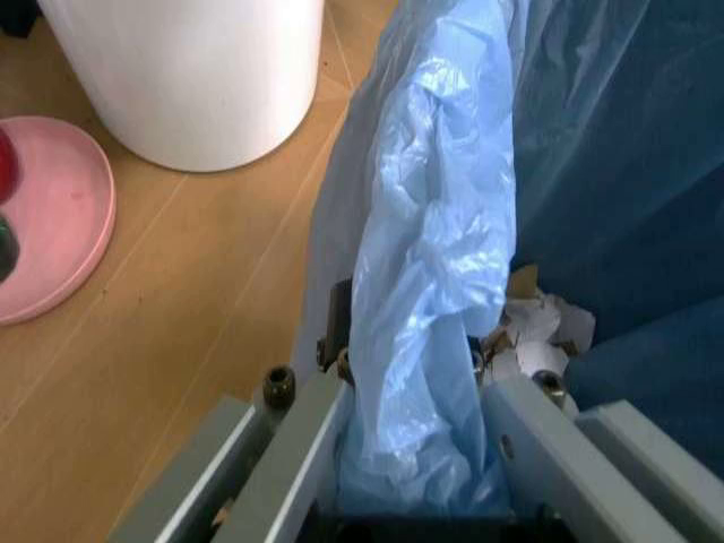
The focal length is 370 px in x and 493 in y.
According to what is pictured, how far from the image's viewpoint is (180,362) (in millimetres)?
435

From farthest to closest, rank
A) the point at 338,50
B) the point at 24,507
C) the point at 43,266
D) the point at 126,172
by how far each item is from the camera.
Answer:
the point at 338,50
the point at 126,172
the point at 43,266
the point at 24,507

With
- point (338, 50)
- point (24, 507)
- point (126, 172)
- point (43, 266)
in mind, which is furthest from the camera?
point (338, 50)

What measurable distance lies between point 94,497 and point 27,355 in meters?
0.146

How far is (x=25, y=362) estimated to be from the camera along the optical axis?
0.407 metres

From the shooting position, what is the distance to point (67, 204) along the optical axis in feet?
1.513

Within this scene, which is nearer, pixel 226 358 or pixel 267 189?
pixel 226 358

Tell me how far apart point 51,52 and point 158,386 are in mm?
432

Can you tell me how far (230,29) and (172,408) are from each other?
0.318 meters

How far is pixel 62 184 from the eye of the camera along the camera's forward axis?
18.38 inches

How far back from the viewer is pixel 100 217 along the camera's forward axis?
0.460 metres

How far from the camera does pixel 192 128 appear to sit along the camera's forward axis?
459 mm

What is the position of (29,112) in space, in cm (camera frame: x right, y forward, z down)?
(-45.9, 50.9, -16.9)

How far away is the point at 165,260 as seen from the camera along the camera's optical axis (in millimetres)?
472

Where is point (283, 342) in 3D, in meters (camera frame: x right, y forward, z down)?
(-0.096, 0.465, 0.064)

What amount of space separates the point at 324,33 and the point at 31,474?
24.35 inches

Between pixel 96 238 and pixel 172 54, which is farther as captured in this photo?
pixel 96 238

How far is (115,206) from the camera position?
0.469m

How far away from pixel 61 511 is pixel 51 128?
0.354m

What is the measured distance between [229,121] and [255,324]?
0.196 meters

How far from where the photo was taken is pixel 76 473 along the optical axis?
0.382 metres

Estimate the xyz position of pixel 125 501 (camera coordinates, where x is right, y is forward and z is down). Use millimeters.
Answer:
(-244, 381, 177)
